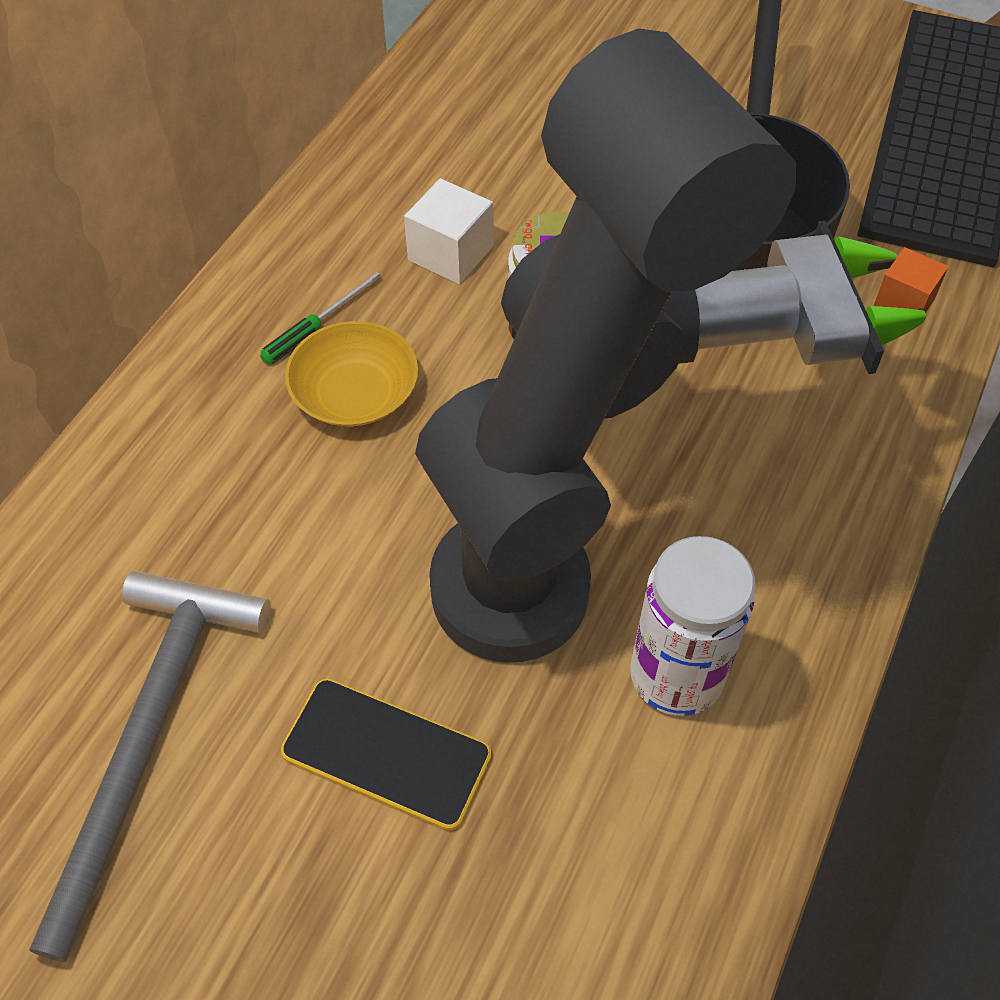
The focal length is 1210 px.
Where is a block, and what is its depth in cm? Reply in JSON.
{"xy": [911, 282], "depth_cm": 87.8}
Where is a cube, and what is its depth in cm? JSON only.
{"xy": [449, 230], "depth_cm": 108.6}
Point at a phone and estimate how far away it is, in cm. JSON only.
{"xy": [387, 753], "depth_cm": 86.9}
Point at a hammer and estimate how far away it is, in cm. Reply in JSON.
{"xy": [139, 738], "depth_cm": 85.8}
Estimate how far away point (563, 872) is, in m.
0.831
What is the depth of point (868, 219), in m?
1.157
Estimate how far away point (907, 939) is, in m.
0.949
